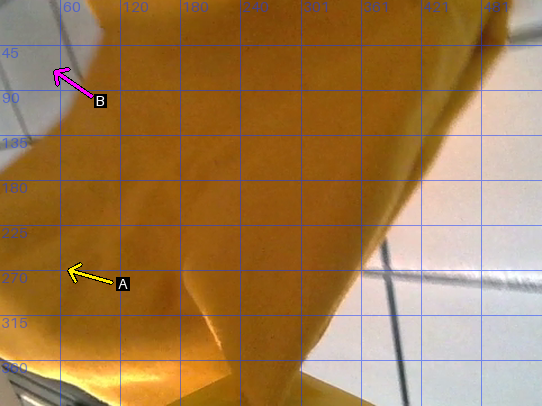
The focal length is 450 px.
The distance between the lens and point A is 174 mm.
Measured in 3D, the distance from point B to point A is 201 mm.
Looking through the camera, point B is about 316 mm away.
